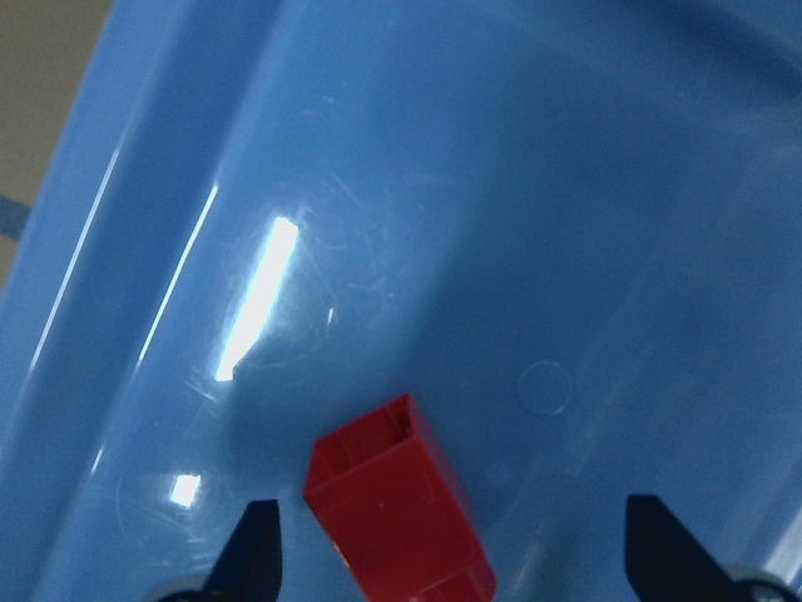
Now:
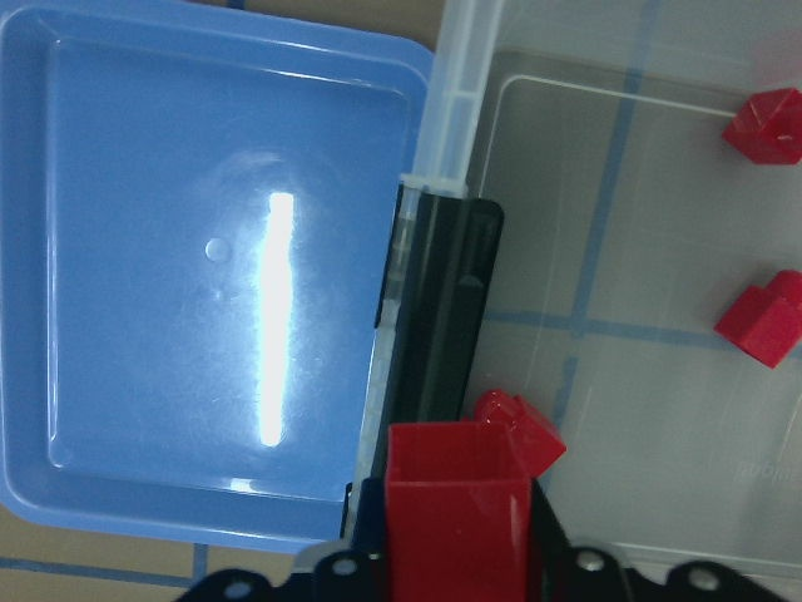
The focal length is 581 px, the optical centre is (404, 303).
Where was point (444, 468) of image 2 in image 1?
moved
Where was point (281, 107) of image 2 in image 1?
out of view
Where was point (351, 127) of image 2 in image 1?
out of view
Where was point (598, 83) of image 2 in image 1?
out of view
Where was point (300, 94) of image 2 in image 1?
out of view
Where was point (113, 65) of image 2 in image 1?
out of view
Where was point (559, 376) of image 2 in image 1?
out of view
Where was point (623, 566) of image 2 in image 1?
on the gripper
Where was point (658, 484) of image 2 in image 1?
out of view
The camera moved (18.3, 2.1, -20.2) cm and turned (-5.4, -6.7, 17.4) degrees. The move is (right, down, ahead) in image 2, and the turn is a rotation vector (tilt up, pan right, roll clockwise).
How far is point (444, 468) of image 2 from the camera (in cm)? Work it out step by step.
Same point in image 1: it moved, so can't triangulate
Depth ≈ 14.1 cm
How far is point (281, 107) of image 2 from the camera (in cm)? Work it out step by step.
Same point in image 1: out of view, so can't triangulate
Depth ≈ 34.1 cm
